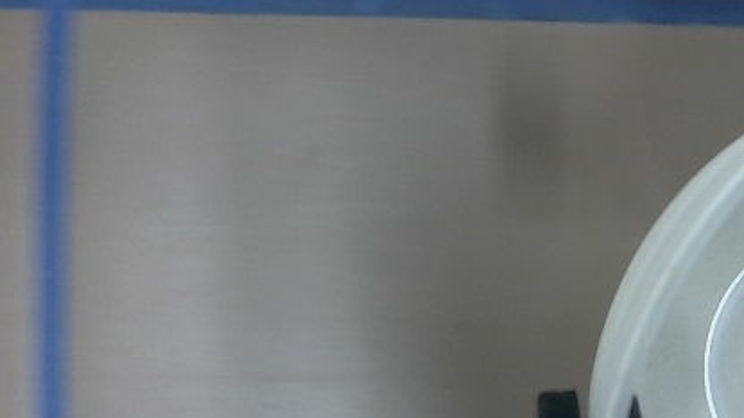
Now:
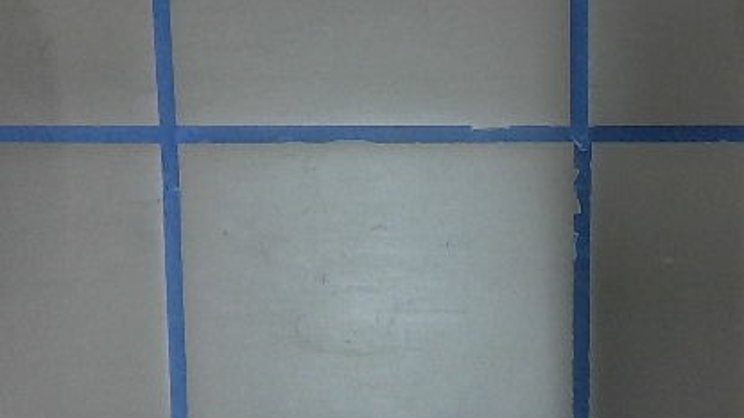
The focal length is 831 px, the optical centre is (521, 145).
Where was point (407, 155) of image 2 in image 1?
out of view
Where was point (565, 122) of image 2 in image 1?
out of view
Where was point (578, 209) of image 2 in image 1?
out of view
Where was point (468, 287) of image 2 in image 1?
out of view
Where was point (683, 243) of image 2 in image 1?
out of view
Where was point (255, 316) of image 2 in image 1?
out of view
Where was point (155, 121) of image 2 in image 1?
out of view
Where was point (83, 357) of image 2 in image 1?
out of view
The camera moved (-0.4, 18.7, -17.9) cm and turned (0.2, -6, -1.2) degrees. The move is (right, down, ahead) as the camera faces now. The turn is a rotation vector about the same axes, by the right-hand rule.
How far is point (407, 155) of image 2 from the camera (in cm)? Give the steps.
Same point in image 1: out of view, so can't triangulate
Depth by eye: about 48.2 cm
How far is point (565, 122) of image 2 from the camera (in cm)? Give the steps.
Same point in image 1: out of view, so can't triangulate
Depth by eye: about 47.8 cm
